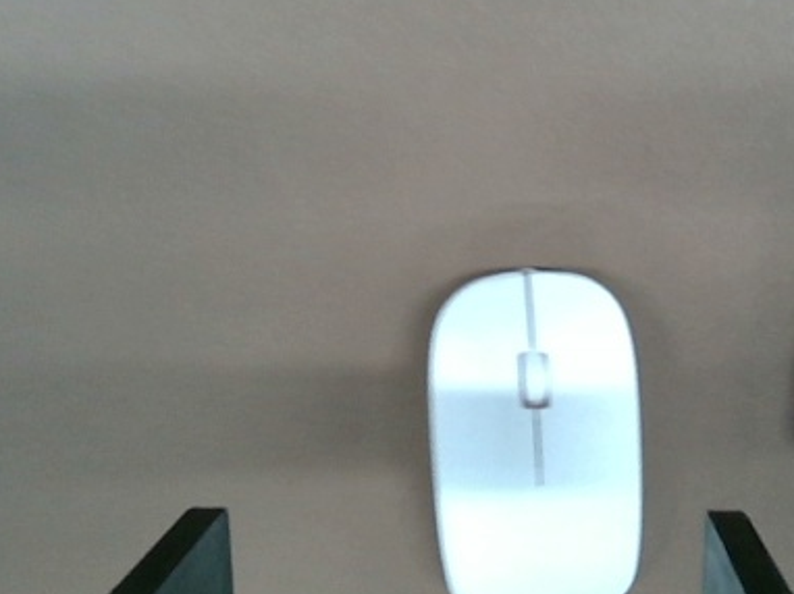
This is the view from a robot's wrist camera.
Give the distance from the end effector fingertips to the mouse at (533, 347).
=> 6 cm
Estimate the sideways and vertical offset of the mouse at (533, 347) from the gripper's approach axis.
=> right: 1 cm, up: 3 cm
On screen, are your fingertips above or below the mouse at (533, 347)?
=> below
